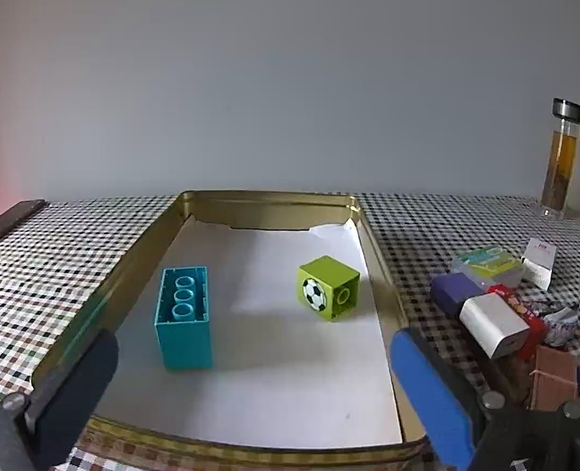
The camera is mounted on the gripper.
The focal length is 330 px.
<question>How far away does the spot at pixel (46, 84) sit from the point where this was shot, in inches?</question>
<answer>approx. 17.2 in</answer>
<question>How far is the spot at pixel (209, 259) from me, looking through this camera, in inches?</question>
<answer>approx. 12.4 in</answer>
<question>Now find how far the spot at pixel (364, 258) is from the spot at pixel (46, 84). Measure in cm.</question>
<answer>approx. 60.8 cm</answer>
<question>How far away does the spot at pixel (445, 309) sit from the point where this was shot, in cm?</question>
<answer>approx. 25.7 cm</answer>
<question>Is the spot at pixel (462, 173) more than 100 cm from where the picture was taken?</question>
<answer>no</answer>
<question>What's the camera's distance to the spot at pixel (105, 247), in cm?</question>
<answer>approx. 34.4 cm</answer>
